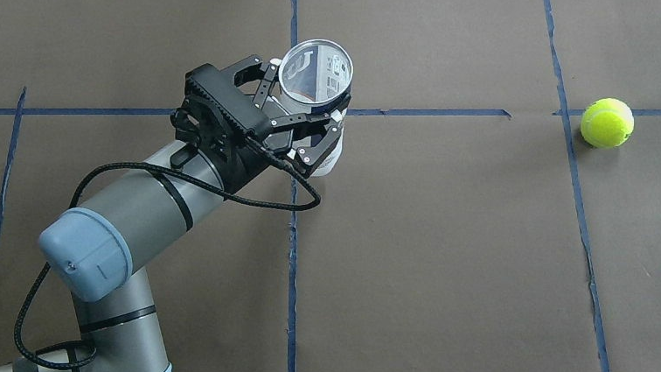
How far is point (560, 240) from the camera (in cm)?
82.8
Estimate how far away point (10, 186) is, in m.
0.852
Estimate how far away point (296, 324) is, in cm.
78.8
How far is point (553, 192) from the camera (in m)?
0.857
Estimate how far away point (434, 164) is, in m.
0.867
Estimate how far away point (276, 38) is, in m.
0.942
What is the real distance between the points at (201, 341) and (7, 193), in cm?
34.5
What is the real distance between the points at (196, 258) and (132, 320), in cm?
23.4
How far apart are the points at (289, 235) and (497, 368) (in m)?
0.316
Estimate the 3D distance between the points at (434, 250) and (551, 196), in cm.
18.7
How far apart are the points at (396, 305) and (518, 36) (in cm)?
46.4
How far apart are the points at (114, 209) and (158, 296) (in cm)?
32.1
